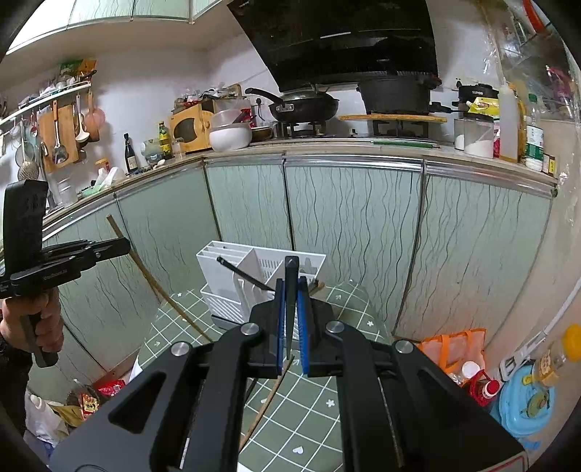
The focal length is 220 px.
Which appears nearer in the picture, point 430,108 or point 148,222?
point 430,108

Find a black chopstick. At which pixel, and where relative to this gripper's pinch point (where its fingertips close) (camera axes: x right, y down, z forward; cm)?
[291, 287], offset (0.1, -0.9, -1.8)

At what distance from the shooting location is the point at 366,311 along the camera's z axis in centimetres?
47.0

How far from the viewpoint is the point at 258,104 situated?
4.307 ft

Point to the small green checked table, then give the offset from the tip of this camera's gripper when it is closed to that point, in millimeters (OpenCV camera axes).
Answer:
(320, 399), offset (53, 247, 170)

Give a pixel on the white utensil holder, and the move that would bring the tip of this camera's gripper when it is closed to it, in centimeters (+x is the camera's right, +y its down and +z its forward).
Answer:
(225,280), offset (-11.8, 5.3, 27.5)

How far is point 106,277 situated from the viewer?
649mm

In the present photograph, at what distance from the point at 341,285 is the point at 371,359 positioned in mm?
520

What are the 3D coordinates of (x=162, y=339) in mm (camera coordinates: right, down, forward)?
(-302, 256, 432)

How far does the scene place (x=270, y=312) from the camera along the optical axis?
9.4 cm

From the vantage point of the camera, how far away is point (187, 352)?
0.06 meters

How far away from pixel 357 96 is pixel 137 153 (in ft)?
4.42

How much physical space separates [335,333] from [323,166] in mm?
640

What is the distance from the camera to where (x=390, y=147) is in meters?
0.53

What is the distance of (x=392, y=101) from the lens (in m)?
0.63

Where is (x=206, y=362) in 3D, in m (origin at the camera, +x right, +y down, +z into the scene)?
(-0.029, 0.047, 0.067)

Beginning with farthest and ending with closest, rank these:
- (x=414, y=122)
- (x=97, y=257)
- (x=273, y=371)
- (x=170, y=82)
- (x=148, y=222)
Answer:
(x=170, y=82)
(x=148, y=222)
(x=414, y=122)
(x=97, y=257)
(x=273, y=371)

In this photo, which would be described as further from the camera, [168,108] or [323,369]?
[168,108]

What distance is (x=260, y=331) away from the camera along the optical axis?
7.8 cm

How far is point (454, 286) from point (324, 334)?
70.2 cm
